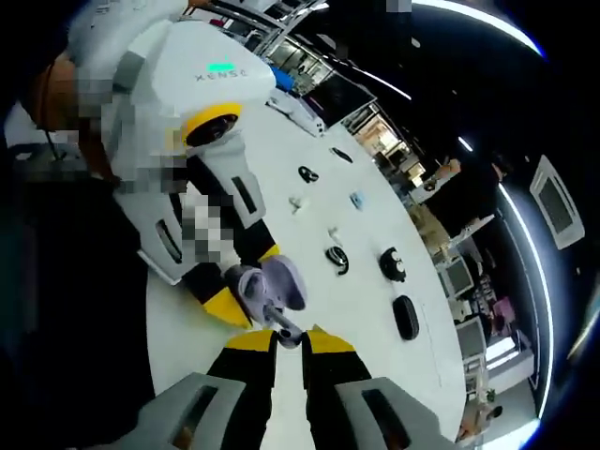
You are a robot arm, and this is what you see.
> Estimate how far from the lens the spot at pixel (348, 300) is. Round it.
It's about 0.25 m away.
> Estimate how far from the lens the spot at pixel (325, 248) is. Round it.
It's about 0.27 m away.
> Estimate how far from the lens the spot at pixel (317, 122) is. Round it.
It's about 0.56 m away.
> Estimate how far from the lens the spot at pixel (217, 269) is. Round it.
It's about 0.11 m away.
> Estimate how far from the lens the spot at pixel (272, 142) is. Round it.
It's about 0.36 m away.
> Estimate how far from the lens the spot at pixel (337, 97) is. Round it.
It's about 0.63 m away.
